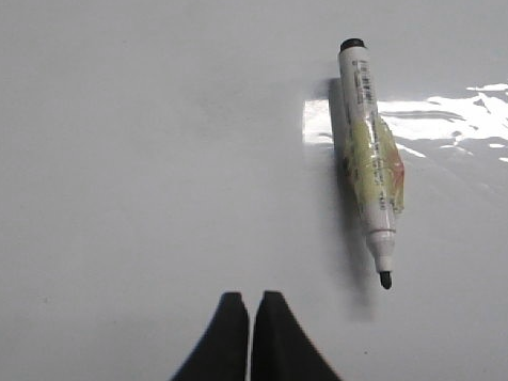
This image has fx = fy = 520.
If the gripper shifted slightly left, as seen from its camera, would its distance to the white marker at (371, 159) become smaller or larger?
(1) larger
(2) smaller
1

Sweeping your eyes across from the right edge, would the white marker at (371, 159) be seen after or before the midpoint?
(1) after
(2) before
2

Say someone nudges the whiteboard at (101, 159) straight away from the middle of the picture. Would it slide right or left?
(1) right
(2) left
2

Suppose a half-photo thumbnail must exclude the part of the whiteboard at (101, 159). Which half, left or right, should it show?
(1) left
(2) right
2

